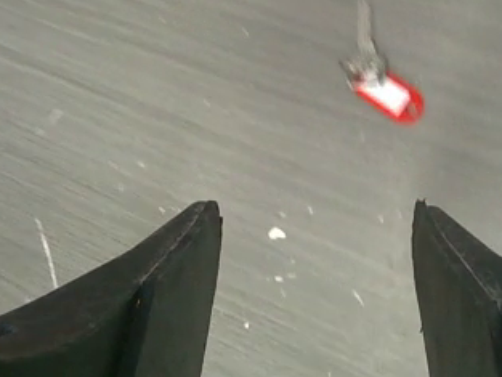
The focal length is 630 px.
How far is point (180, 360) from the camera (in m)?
0.11
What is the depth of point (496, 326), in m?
0.08
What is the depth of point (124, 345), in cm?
8.0
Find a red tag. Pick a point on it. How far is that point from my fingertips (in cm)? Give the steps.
Where the fingertips would meet: at (314, 217), depth ≈ 14.9 cm
Red tag: at (393, 95), depth ≈ 37.9 cm
Ahead = object depth − fingertip depth = 37.9 − 14.9 = 23.0 cm
Right of the fingertips ≈ 4.4 cm
Down from the fingertips ≈ -4.6 cm
Straight-line distance = √(ahead² + right² + down²) = √(23.0² + 4.4² + (-4.6)²) = 23.9 cm
